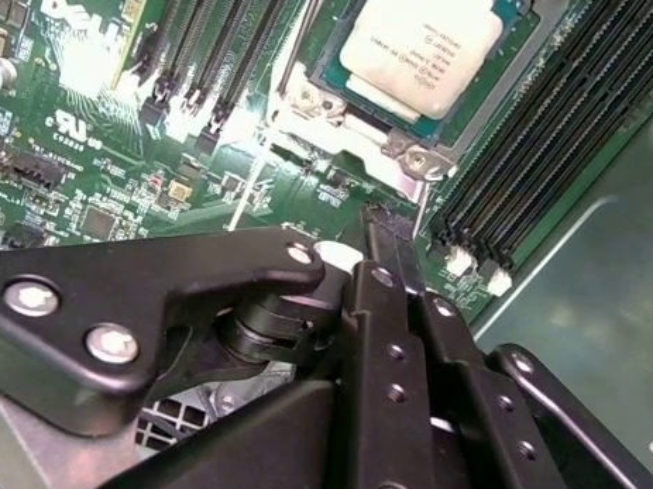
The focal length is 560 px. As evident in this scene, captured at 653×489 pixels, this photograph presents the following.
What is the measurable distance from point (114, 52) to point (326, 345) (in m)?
0.135

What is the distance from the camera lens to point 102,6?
0.187 meters

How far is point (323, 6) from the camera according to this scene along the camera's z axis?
0.185 metres

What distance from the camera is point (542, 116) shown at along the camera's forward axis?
20.4 cm

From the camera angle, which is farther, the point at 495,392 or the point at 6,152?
the point at 6,152

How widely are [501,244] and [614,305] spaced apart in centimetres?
5.3

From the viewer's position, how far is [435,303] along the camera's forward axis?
0.428ft

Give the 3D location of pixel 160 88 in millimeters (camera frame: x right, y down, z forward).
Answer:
(-55, -51, 187)

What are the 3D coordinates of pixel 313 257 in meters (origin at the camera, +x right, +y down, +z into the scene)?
(-0.003, 0.003, 0.121)

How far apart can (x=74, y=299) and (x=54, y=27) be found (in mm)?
149

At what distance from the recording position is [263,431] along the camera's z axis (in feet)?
0.247

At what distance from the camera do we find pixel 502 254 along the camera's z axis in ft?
0.737

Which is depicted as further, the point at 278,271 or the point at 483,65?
the point at 483,65

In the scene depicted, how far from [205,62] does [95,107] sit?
4.5cm

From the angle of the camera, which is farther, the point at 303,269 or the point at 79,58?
the point at 79,58

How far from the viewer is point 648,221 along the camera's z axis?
0.189 meters

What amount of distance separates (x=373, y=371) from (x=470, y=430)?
0.068 feet

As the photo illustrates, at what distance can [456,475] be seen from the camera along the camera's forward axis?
0.085 m

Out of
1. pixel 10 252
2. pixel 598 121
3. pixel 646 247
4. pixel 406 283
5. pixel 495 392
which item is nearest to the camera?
pixel 10 252

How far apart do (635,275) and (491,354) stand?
0.089m

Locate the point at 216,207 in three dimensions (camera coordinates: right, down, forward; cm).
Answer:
(-4.3, -1.4, 22.3)

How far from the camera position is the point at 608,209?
20.9 cm

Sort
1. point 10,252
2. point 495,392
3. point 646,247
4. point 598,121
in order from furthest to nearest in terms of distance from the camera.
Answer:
point 598,121 > point 646,247 > point 495,392 > point 10,252
